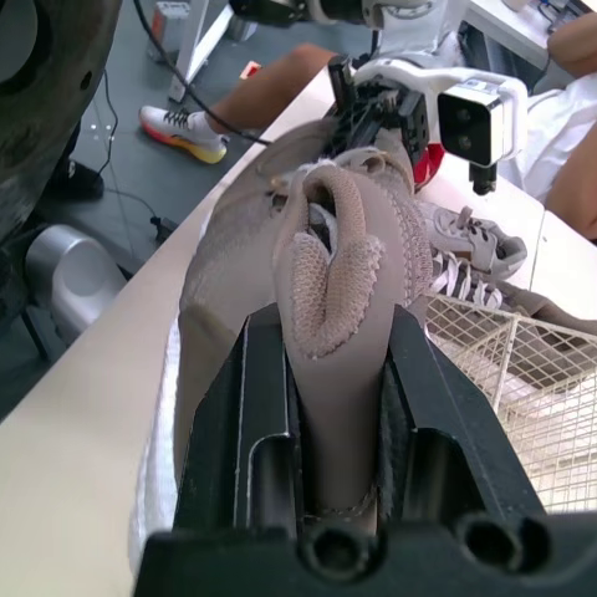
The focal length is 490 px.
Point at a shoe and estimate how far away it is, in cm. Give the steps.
Pixel: (182, 129)
Edges: (176, 146), (191, 113)
Span in the image = sqrt((191 - 176)**2 + (146 - 113)**2) = 36 px
Actual span ~ 10.8 cm
Distance from the camera = focal length * actual span / span in the image = 490 * 10.8 / 36 = 147.0 cm
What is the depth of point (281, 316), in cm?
7.3
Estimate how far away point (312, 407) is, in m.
0.070
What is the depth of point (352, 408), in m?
0.070
